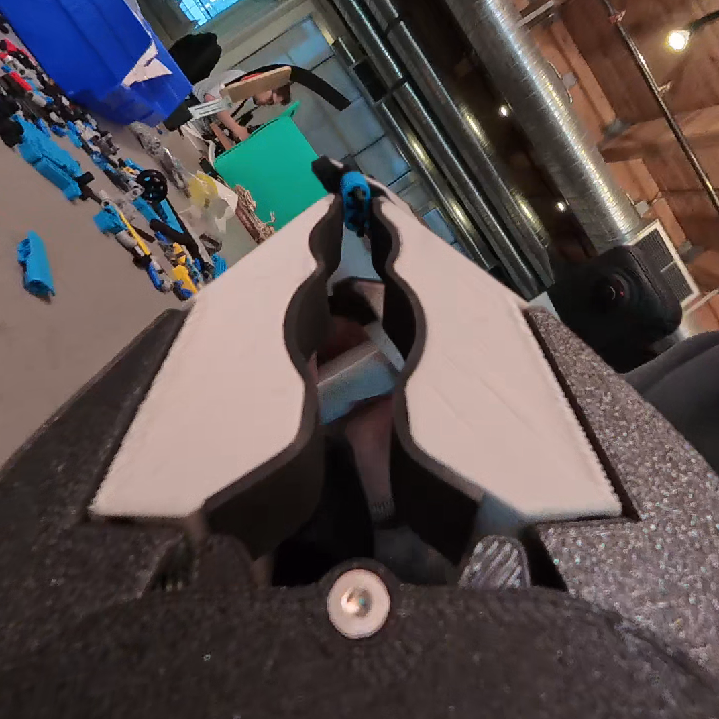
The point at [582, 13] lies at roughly 356.9 cm from the camera.
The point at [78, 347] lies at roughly 25.9 cm from the camera.
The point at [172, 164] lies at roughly 70.0 cm from the camera.
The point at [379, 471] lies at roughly 24.0 cm from the camera.
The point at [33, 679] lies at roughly 5.3 cm from the camera.
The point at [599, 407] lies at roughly 7.9 cm from the camera.
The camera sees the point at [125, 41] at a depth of 46.5 cm.
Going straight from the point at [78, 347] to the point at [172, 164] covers 52.7 cm.
